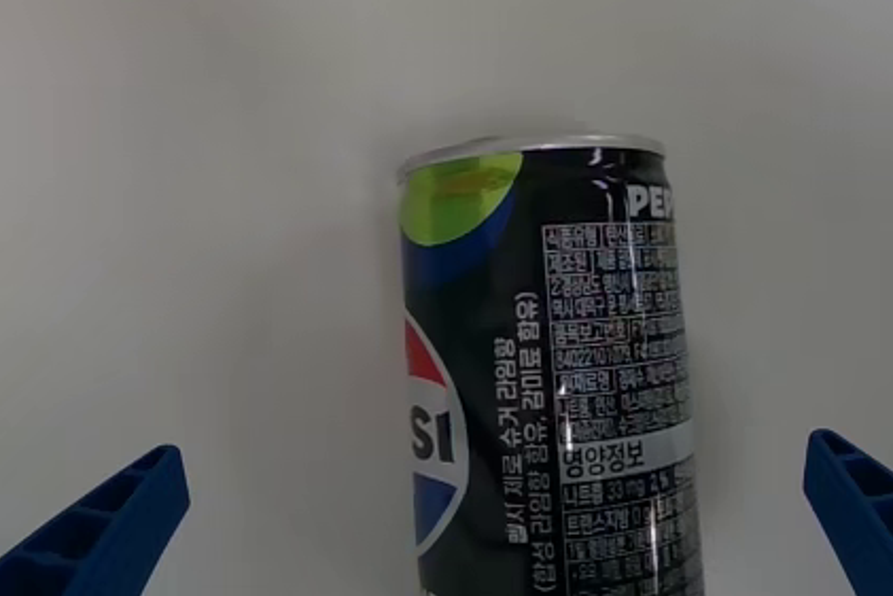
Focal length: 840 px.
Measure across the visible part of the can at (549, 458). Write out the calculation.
Actual size ≈ 5.0 cm
Edges: (413, 467), (693, 449)
Size in pixels = √((693 − 413)² + (467 − 449)²) = 281 px
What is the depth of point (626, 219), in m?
0.141
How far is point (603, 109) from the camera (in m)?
0.192
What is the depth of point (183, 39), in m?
0.186
